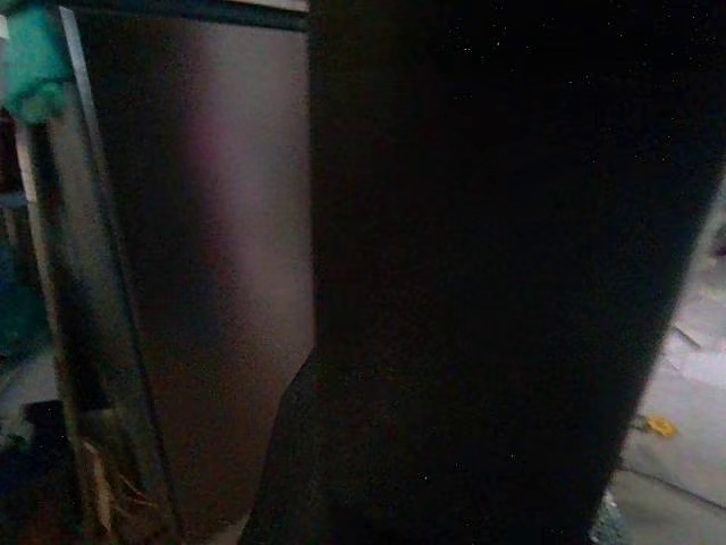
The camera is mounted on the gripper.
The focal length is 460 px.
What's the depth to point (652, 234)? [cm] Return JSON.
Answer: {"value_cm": 5.4}
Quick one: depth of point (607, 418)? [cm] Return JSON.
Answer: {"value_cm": 6.1}
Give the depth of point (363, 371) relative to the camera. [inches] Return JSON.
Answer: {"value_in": 2.4}
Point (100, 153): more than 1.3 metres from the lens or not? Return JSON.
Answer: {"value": false}
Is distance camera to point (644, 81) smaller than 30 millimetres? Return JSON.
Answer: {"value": false}
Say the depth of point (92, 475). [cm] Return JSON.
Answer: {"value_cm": 97.3}
